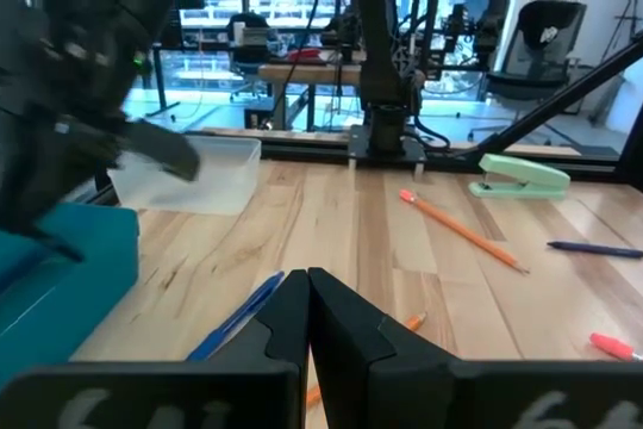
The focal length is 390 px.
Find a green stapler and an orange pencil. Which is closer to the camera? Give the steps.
Green stapler: pixel (542, 180), depth ≈ 52.5 cm
Orange pencil: pixel (501, 255), depth ≈ 40.3 cm
Comparison: 40.3 < 52.5
Answer: orange pencil
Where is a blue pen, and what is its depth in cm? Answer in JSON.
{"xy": [587, 248], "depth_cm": 41.4}
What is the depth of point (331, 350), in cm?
7.9
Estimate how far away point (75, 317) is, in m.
0.286
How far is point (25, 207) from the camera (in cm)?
24.6
